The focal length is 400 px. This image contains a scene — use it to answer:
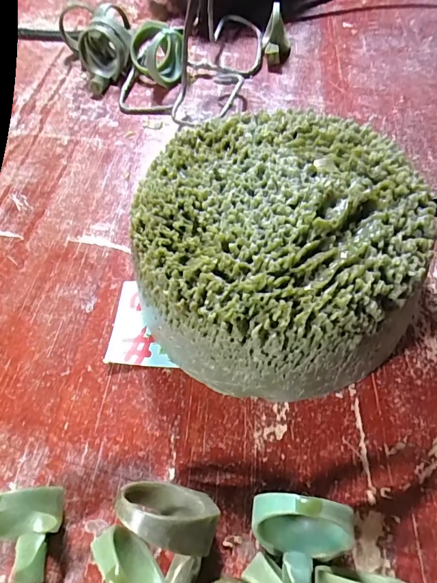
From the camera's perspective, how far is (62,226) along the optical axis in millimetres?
190

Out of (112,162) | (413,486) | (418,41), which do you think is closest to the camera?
(413,486)

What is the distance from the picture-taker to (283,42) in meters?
0.245

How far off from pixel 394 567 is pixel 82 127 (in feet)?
0.793

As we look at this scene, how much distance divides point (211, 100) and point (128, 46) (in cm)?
6.3

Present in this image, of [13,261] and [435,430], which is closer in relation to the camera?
[435,430]

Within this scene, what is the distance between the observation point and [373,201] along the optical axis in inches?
4.99

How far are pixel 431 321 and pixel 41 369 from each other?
0.151 m

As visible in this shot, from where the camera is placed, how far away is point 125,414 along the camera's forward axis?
0.466 ft

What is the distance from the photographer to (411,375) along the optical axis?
14.2 cm

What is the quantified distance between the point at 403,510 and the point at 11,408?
0.448ft

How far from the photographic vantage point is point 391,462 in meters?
0.128

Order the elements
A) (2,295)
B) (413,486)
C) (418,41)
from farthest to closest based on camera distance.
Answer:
(418,41) → (2,295) → (413,486)

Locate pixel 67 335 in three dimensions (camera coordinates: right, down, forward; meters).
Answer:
(-0.061, 0.018, 0.160)

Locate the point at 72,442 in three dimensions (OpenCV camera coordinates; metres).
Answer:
(-0.051, 0.053, 0.138)

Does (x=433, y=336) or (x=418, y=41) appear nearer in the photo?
(x=433, y=336)

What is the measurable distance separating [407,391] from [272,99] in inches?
6.90

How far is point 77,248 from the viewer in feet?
0.598

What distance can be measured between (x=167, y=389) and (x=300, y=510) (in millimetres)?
64

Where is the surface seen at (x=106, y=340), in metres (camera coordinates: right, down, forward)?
(-0.044, 0.020, 0.158)

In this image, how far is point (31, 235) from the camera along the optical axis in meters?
0.188

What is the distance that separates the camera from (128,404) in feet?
0.471

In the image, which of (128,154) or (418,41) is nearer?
(128,154)
